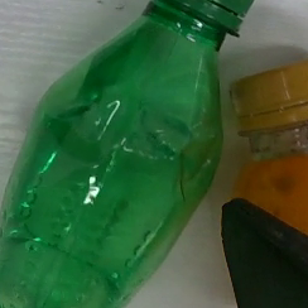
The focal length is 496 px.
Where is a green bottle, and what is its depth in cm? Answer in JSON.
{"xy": [101, 171], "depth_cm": 14.5}
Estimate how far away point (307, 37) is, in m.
0.18
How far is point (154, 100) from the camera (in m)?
0.14
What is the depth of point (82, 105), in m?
0.14
